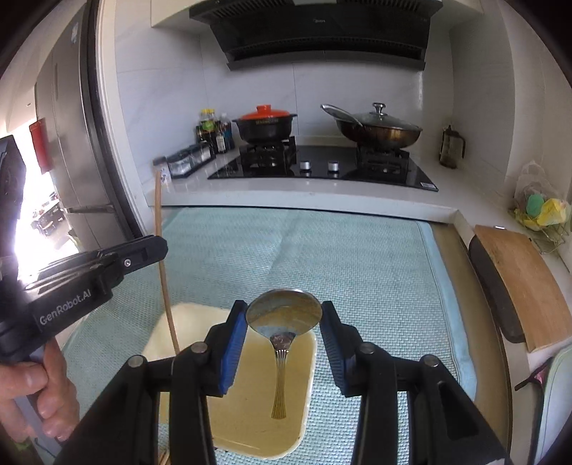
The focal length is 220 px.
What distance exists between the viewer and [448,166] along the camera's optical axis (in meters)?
0.73

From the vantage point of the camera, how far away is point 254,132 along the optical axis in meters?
0.72

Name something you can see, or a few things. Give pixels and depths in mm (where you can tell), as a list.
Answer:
- metal spoon (282, 315): 109 mm
- wooden cutting board (522, 279)
- pale green mat (358, 258): 430 mm
- cream tray (250, 393): 230 mm
- white counter (322, 197): 548 mm
- black stove (322, 168): 679 mm

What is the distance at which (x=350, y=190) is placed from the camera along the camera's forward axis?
1.791ft

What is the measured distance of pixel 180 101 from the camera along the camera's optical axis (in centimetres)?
75.9

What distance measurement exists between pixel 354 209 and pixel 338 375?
51.9cm

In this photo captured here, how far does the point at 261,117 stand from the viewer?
666 mm

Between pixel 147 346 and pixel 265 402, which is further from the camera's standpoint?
pixel 265 402

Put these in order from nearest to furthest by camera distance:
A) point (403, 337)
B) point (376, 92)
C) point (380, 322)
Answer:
point (403, 337) < point (380, 322) < point (376, 92)

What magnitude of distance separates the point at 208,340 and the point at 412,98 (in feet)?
3.76

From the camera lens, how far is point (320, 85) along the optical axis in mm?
799

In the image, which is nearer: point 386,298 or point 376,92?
point 386,298

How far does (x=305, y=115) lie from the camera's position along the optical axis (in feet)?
3.00

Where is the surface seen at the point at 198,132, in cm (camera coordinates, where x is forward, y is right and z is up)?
(91.1, -41.0, 55.9)

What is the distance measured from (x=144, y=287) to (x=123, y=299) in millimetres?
60

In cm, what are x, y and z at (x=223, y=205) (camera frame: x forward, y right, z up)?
(64.4, -18.0, 12.8)

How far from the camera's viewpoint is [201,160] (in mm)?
867

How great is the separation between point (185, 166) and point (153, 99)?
0.33 m
